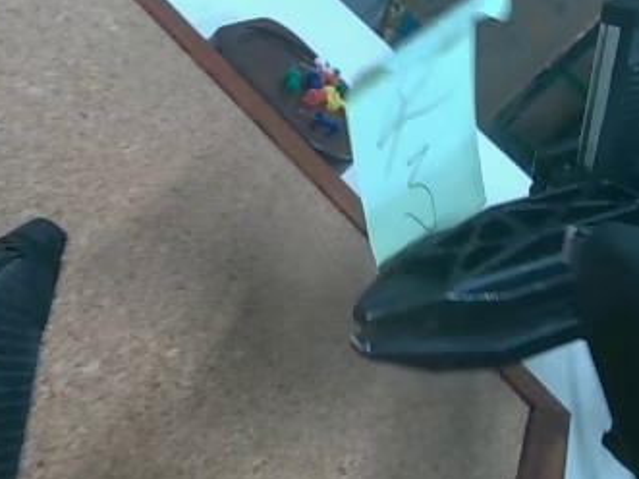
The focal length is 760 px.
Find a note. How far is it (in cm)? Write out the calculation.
Position in the image: (417, 132)
Endpoints: (349, 112), (477, 128)
Apparent size = √((477 − 349)² + (128 − 112)²) = 129 px
Actual size ≈ 3.1 cm
Distance from the camera = focal length × actual size / apparent size = 760 × 3.1 / 129 = 18.3 cm
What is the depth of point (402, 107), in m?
0.184
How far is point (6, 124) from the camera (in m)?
0.214
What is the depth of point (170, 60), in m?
0.301
